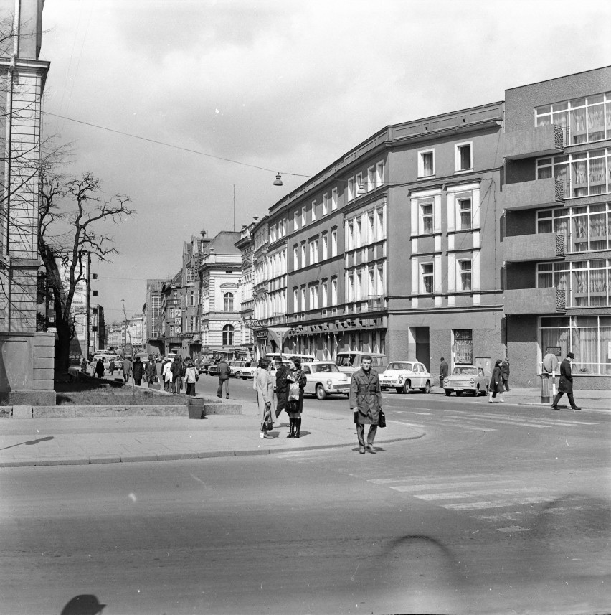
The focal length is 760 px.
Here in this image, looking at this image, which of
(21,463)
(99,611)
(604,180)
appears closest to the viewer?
(99,611)

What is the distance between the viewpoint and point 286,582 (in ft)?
20.1

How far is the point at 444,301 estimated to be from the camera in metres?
46.4

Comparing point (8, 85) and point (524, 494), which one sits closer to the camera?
point (524, 494)

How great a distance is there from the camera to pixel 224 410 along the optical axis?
23781mm

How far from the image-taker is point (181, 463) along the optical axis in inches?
532

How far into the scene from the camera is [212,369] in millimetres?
73375

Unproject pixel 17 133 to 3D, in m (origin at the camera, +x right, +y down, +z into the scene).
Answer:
(-9.48, -5.74, 25.12)

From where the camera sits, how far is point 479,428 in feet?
66.2

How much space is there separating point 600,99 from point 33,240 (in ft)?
96.4

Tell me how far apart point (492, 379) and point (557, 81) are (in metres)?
18.7

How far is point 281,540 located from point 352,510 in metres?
1.73

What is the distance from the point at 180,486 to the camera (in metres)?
10.8

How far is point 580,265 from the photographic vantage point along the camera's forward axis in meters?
40.5

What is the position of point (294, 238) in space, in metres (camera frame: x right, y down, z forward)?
(-1.05, -6.49, 72.00)

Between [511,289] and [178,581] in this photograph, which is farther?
[511,289]

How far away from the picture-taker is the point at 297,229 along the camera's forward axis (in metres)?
70.6

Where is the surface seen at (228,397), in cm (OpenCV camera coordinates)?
(-344, 400, 3403)

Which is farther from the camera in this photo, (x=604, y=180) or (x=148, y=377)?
(x=148, y=377)

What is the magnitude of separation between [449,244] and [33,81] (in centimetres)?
2768

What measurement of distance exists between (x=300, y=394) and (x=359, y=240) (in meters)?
37.7

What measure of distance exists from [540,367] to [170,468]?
108 ft

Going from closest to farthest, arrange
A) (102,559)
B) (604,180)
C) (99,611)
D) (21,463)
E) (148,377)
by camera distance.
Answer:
(99,611) < (102,559) < (21,463) < (604,180) < (148,377)
